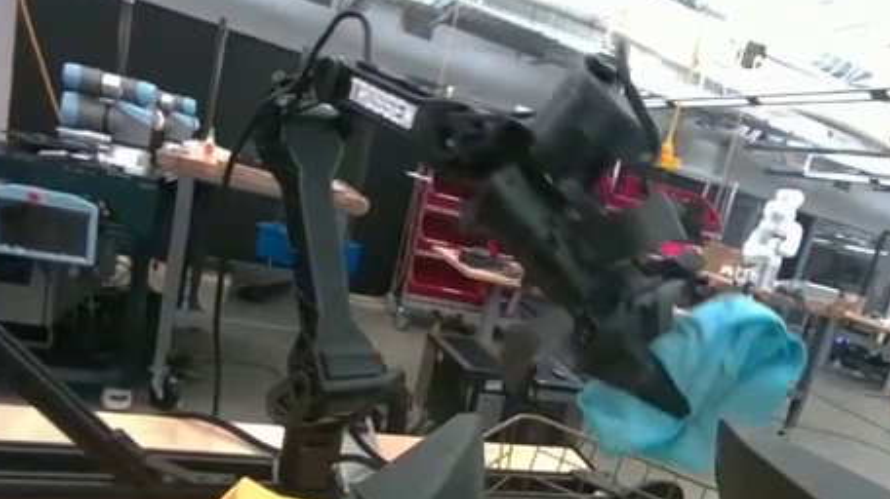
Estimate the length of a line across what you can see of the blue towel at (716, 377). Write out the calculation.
Actual span ~ 13.6 cm
Edges: (614, 453), (785, 327)
Apparent span = sqrt((785 - 614)**2 + (453 - 327)**2) = 212 px
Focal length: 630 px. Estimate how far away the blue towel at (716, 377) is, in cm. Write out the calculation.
Distance from the camera = focal length * actual span / apparent span = 630 * 13.6 / 212 = 40.4 cm
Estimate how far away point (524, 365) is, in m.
0.37
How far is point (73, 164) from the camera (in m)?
2.07
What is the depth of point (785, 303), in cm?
356.3
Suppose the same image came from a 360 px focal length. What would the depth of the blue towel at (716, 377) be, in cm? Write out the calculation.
Distance from the camera = focal length * actual span / apparent span = 360 * 13.6 / 212 = 23.1 cm
